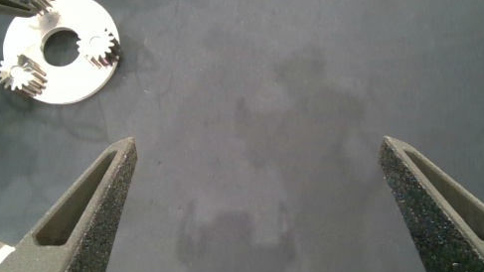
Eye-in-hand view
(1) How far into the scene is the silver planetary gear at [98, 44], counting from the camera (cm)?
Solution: Close to 38.0 cm.
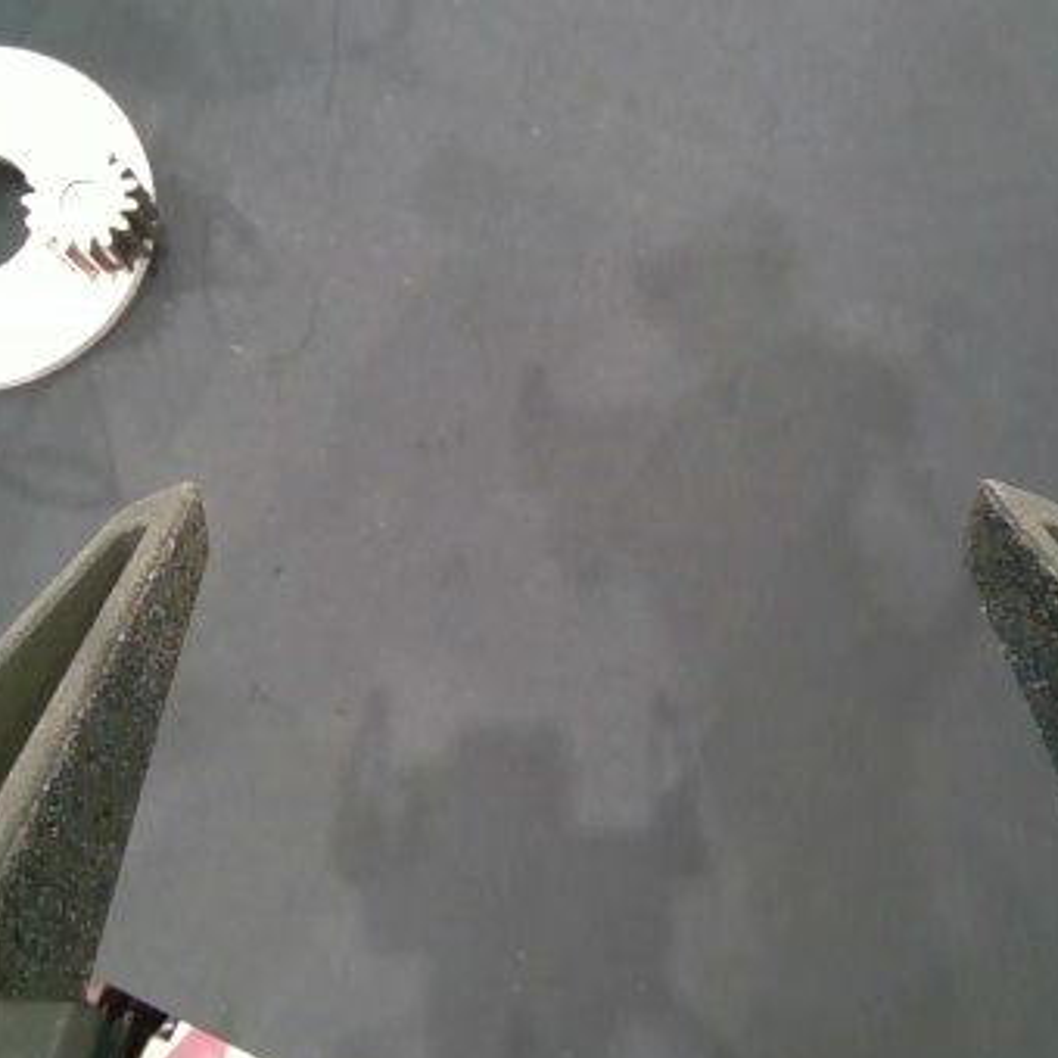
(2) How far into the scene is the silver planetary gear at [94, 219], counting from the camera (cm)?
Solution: Close to 37.5 cm.
